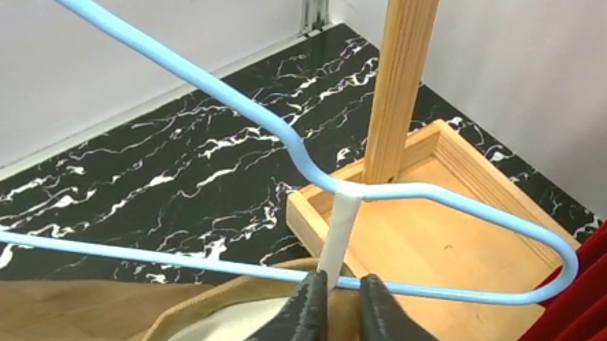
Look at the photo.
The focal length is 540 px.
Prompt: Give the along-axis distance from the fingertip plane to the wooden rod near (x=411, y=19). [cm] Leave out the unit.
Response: 33.7

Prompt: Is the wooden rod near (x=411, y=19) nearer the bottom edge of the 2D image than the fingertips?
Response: no

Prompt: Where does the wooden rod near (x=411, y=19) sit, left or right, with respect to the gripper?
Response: right

